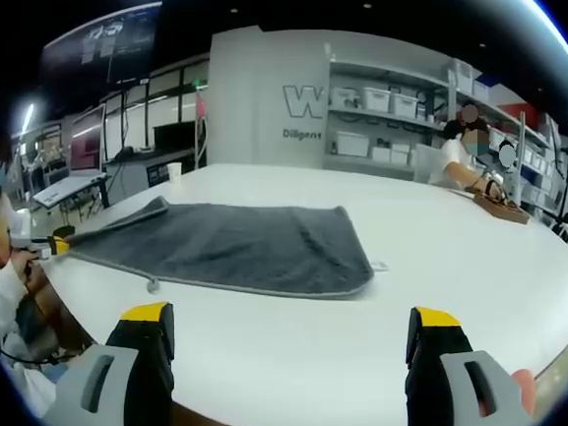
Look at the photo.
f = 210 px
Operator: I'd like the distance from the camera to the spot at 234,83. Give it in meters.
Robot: About 2.455 meters
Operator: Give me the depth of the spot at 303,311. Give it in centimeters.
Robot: About 26.0 centimeters
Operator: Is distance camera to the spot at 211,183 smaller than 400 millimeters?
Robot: No
